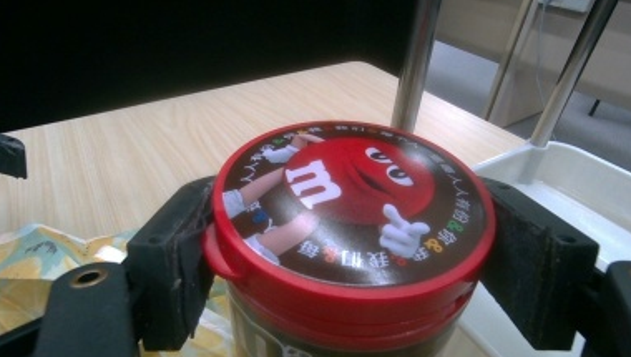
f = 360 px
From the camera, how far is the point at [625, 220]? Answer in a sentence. From where the picture was taken, the point at [625, 220] is about 26.6 cm away.
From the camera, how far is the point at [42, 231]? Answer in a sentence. From where the picture was taken, the point at [42, 231] is about 21.3 cm away.
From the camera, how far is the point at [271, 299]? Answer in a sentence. From where the picture was taken, the point at [271, 299] is about 6.5 cm away.
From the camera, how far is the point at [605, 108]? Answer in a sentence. From where the picture was taken, the point at [605, 108] is about 185.1 cm away.
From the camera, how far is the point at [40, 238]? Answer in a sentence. From where the picture was taken, the point at [40, 238] is about 20.8 cm away.
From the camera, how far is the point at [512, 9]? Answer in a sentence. From where the picture was taken, the point at [512, 9] is about 132.2 cm away.
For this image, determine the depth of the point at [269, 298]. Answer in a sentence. Relative to the camera, the point at [269, 298] sits at a depth of 6.5 cm.
